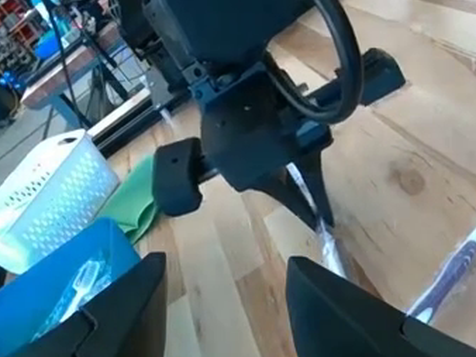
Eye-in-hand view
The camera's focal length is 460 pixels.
Would an arrow drawn from the gripper pointing toward the handle near (427, 305) aim to the right or left?
A: right
B: left
A
If the left and right halves of the photo were swapped, would the handle near (427, 305) end up in the right half?
A: yes
B: no
B
